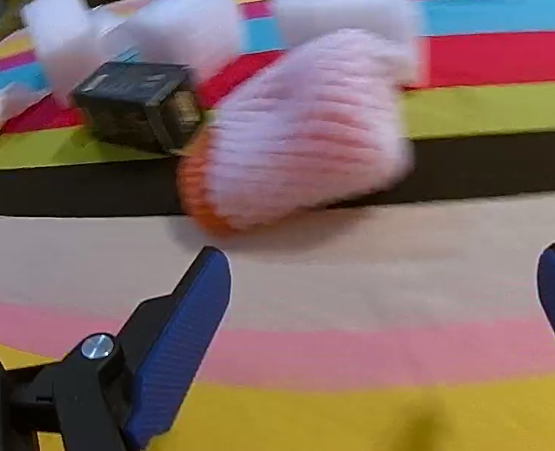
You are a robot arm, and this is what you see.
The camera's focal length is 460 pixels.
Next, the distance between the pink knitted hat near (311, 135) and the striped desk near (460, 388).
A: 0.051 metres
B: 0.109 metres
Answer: B
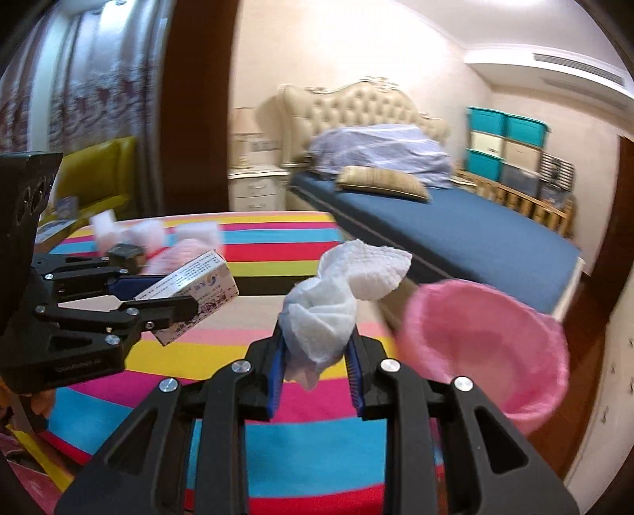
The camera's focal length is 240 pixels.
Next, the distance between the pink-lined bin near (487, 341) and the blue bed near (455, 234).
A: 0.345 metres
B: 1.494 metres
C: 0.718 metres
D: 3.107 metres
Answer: C
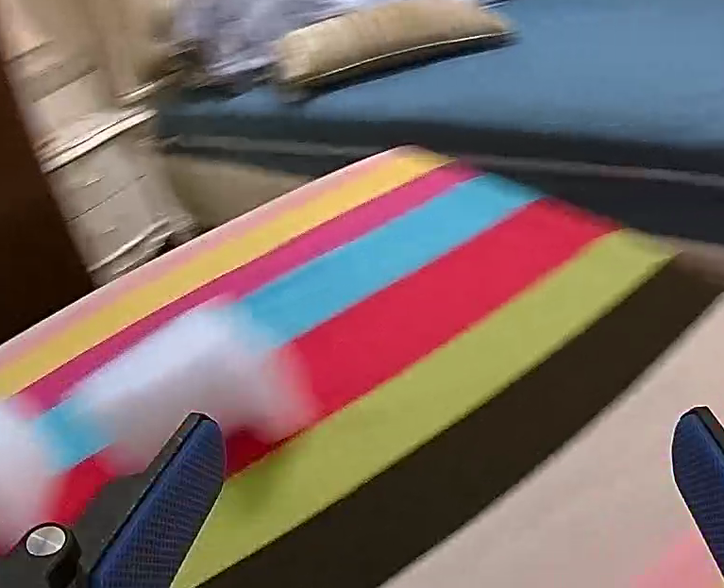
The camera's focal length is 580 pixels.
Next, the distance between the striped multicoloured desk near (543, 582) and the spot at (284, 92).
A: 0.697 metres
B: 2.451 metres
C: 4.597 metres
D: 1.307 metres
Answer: D
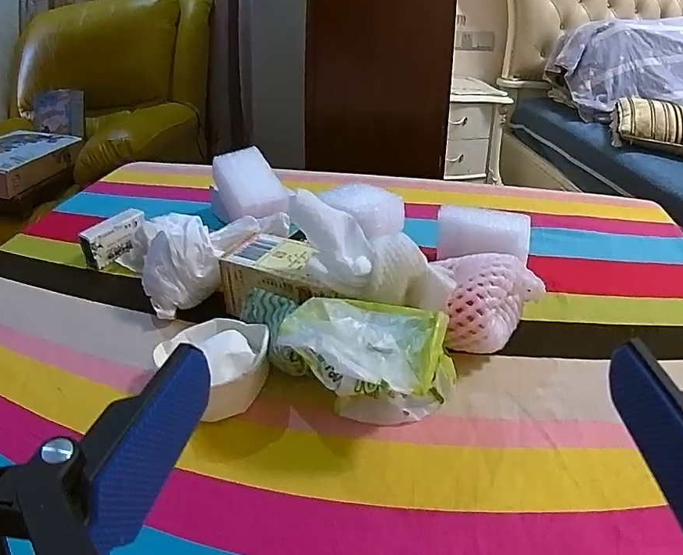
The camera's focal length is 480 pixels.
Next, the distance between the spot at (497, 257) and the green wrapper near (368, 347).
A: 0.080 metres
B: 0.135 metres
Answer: B
